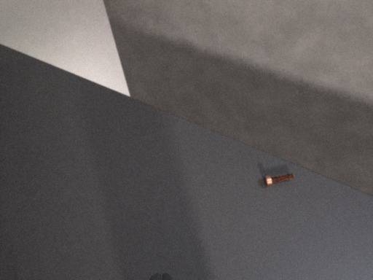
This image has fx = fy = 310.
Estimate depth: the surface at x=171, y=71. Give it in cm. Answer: approximately 80.3 cm
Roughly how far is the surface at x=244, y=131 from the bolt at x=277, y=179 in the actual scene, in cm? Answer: approximately 56.4 cm
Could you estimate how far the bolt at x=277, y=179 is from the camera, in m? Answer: approximately 0.273 m
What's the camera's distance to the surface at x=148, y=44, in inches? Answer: approximately 30.3 in
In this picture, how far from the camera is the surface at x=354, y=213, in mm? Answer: approximately 258 mm
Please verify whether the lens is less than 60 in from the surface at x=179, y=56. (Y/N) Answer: Y
